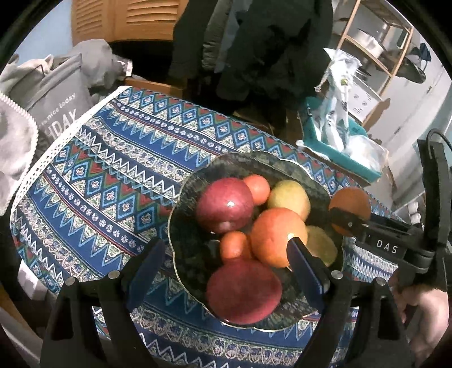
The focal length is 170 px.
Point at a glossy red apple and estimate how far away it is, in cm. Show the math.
Location: (224, 205)
Endpoints: (195, 213), (252, 197)
Apparent size = sqrt((252 - 195)**2 + (213 - 197)**2) = 59 px
Physical size ~ 7.0 cm
Distance = focal length * physical size / apparent size = 170 * 7.0 / 59 = 20.2 cm
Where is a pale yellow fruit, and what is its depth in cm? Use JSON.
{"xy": [322, 245], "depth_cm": 18.4}
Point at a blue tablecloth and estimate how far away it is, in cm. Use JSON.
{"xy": [113, 169], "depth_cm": 23.7}
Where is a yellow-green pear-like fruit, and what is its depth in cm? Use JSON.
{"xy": [289, 198], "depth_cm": 21.4}
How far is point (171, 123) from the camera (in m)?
0.30
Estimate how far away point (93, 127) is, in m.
0.24
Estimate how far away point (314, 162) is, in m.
0.32
